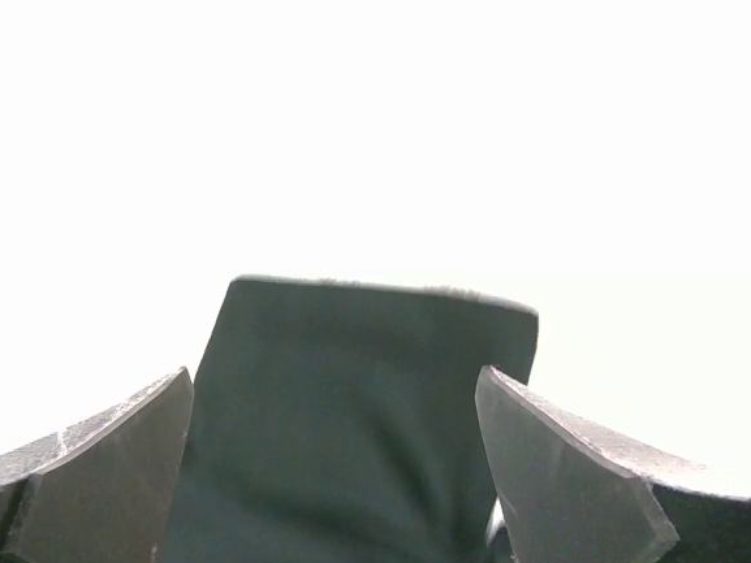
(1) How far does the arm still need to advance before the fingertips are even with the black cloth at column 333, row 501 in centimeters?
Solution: 2.5cm
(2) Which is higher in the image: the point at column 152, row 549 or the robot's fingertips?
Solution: the robot's fingertips
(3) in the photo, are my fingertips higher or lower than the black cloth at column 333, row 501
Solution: higher
